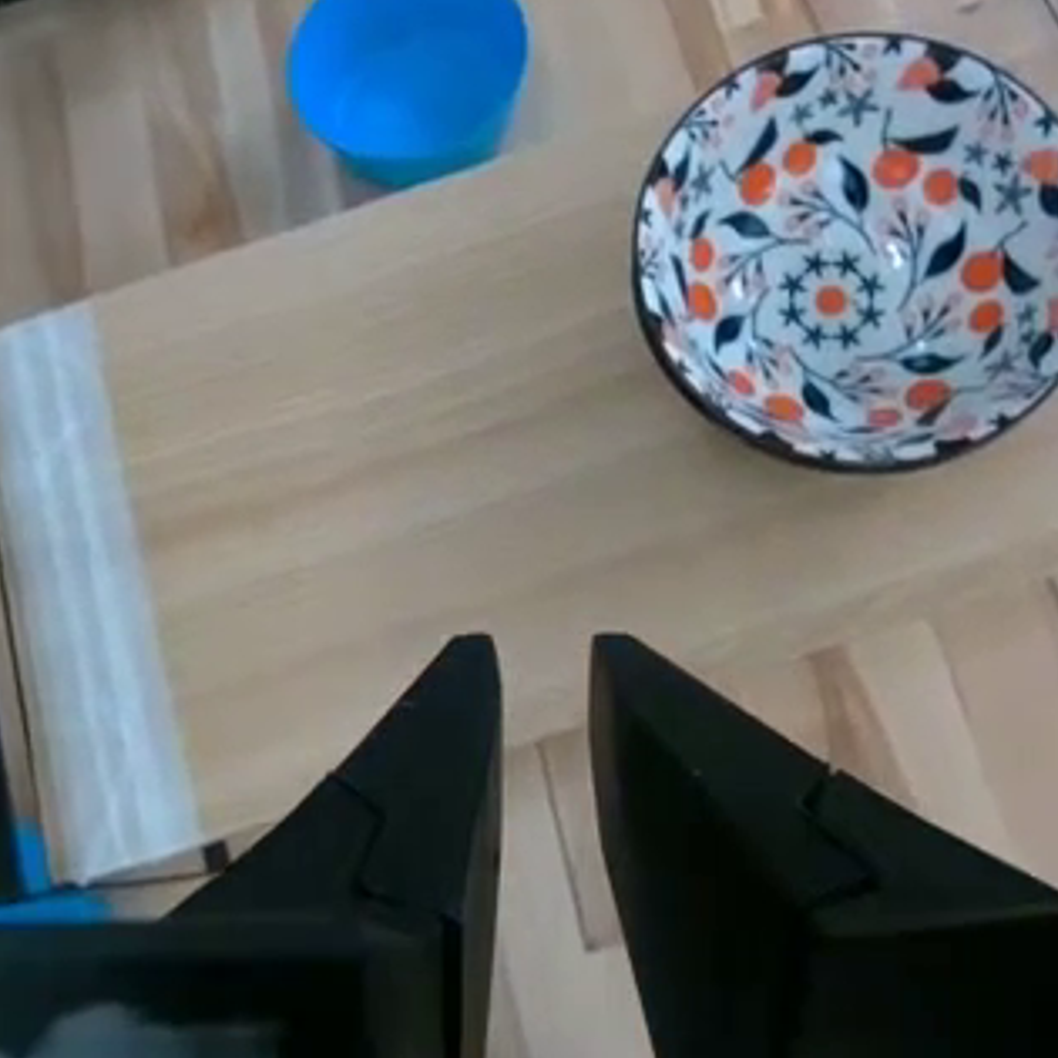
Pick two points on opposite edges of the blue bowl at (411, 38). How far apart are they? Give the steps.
Real span ≈ 11.9 cm
Edge pixels: (297, 106), (526, 29)
Apparent span = sqrt((526 - 297)^2 + (106 - 29)^2) = 242 px
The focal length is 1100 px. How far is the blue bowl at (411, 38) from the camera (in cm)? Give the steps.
Depth = focal length * real span / apparent span = 1100 * 11.9 / 242 = 54.1 cm
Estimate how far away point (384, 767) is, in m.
0.076
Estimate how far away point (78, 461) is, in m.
0.379
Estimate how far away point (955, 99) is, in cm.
29.6
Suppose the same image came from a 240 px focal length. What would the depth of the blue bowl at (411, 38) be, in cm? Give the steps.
Depth = focal length * real span / apparent span = 240 * 11.9 / 242 = 11.8 cm
